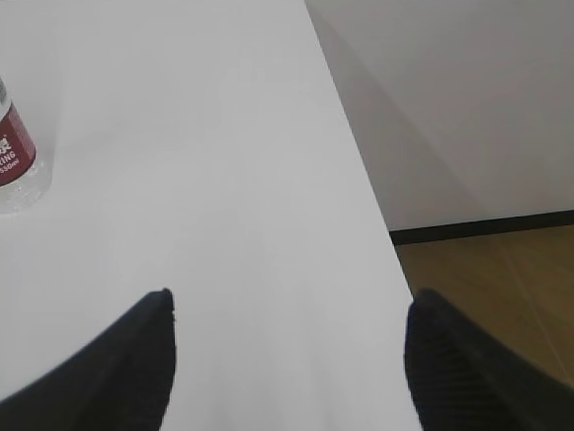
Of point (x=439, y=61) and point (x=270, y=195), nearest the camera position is point (x=270, y=195).
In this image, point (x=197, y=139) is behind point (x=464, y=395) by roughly 388 millimeters.
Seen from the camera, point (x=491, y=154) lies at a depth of 1025 millimeters.
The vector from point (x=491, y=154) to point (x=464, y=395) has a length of 1033 millimeters.
